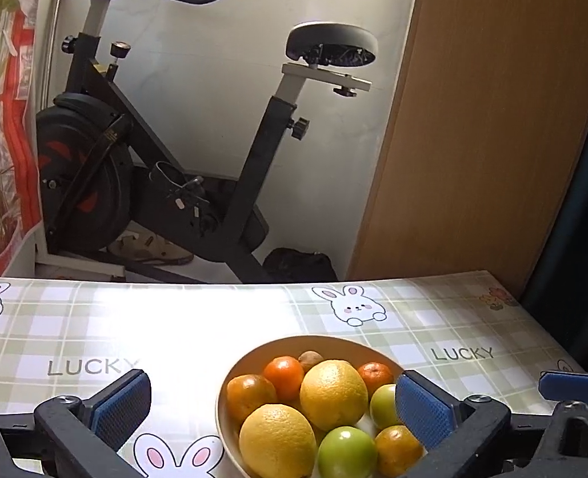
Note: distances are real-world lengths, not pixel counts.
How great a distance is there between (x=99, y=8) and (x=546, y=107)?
3.330ft

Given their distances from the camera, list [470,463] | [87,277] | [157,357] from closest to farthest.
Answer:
[470,463] → [157,357] → [87,277]

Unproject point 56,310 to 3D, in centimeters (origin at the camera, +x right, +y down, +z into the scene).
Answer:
(-25.4, 7.3, 40.3)

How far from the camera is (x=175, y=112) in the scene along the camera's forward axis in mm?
1297

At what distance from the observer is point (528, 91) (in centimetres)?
52.9

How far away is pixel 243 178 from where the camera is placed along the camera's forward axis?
102.2cm

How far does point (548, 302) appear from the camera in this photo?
0.612m

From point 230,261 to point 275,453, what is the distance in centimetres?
89.1

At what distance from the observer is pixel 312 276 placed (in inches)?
50.66

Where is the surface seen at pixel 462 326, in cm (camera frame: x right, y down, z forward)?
(21.5, 10.7, 50.6)

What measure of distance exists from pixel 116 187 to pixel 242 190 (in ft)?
1.174

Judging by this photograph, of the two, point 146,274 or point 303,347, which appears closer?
point 303,347

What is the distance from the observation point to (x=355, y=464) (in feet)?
0.893

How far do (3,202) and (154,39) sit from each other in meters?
0.684

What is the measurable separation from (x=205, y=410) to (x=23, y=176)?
923mm

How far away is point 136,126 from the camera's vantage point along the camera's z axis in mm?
1021

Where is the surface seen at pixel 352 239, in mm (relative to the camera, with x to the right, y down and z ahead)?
(193, 2, 1414)

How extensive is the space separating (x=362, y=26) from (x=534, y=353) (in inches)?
37.58

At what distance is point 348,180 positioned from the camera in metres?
1.350

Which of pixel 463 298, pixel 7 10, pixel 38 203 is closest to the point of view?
pixel 463 298

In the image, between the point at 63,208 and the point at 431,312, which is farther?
the point at 63,208

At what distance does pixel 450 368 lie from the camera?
433mm
